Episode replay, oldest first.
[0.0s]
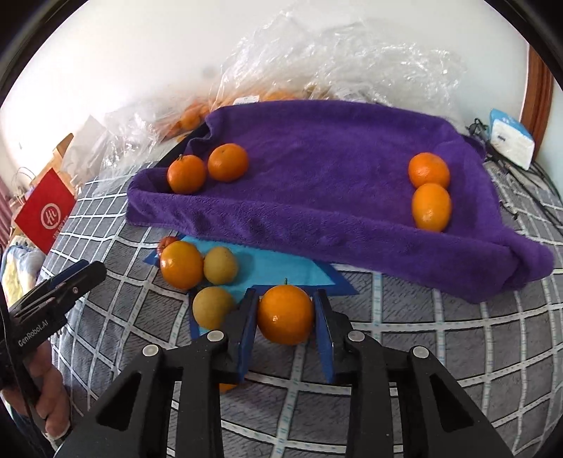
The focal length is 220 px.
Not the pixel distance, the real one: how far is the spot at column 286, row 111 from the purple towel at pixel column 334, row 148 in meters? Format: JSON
{"answer_m": 0.099}

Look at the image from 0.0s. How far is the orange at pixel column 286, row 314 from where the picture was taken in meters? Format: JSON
{"answer_m": 0.097}

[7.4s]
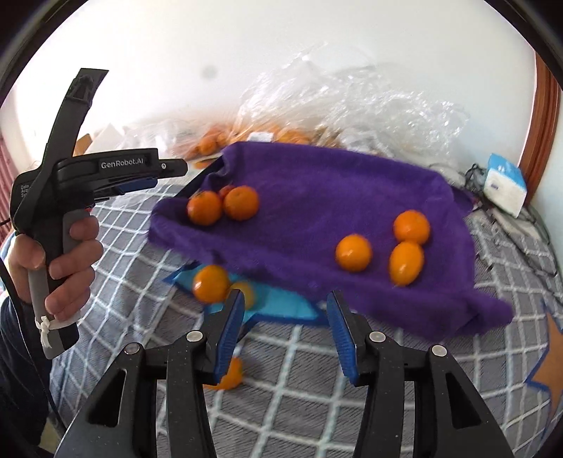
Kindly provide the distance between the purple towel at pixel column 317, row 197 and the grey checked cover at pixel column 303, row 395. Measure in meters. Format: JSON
{"answer_m": 0.218}

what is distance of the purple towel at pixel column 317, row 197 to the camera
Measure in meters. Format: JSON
{"answer_m": 0.268}

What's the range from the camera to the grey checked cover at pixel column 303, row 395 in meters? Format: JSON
{"answer_m": 0.129}

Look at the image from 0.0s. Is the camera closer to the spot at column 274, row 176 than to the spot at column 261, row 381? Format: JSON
{"answer": false}

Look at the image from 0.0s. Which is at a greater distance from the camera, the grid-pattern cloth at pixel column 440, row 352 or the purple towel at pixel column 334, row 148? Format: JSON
{"answer": "purple towel"}

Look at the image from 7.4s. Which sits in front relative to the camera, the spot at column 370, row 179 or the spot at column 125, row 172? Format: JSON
{"answer": "spot at column 125, row 172"}

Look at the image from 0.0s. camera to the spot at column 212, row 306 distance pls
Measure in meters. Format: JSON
{"answer_m": 0.115}

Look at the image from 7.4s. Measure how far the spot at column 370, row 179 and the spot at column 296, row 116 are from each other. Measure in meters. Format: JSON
{"answer_m": 0.195}

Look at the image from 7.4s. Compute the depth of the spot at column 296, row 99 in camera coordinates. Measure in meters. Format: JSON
{"answer_m": 0.350}

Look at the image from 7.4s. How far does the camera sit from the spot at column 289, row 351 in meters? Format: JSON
{"answer_m": 0.155}

